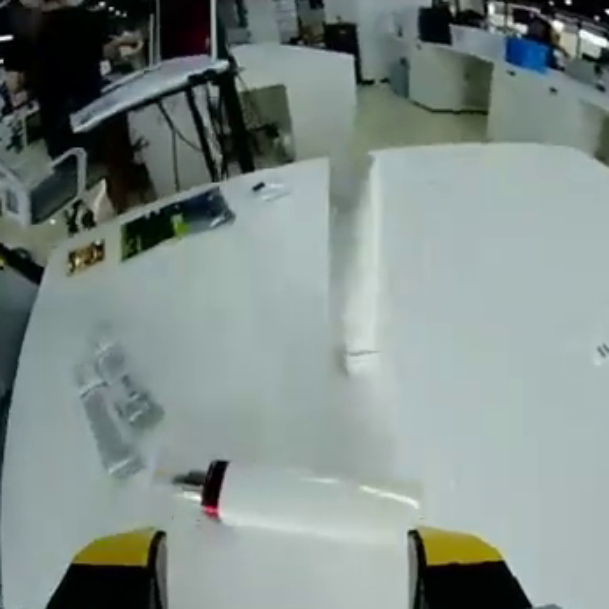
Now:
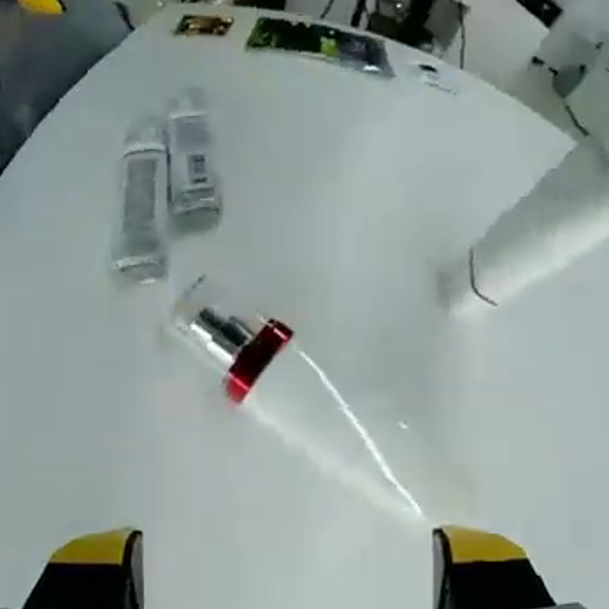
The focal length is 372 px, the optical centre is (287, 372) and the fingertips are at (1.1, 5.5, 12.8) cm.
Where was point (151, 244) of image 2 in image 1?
[125, 449]
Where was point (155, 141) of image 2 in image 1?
[94, 378]
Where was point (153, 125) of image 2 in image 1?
[89, 364]
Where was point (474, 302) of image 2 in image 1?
[358, 359]
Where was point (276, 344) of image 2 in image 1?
[222, 474]
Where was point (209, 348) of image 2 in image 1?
[185, 496]
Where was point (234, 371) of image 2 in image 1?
[204, 503]
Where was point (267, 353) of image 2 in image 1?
[220, 482]
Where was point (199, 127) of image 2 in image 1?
[117, 353]
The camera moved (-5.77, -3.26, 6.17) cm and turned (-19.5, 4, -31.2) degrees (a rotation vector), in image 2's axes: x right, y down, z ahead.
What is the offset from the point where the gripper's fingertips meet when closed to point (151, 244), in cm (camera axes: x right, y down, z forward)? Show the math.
In image 1: (125, 449)
Lens distortion: too large to triangulate
Depth: about 16.9 cm
Right of the camera: about -6.8 cm
Down from the camera: about -6.4 cm
From the fingertips = (right, down, depth) - fingertips = (-6.8, -6.4, 16.9) - (1.1, 5.5, 12.8) = (-7.9, -11.9, 4.1) cm
Between the fingers? no
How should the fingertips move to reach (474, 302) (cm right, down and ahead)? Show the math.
In image 1: (358, 359)
Lens distortion: too large to triangulate
Depth: about 20.1 cm
Right of the camera: about 11.3 cm
Down from the camera: about -4.2 cm
From the fingertips = (right, down, depth) - fingertips = (11.3, -4.2, 20.1) - (1.1, 5.5, 12.8) = (10.2, -9.7, 7.3) cm
Between the fingers? no
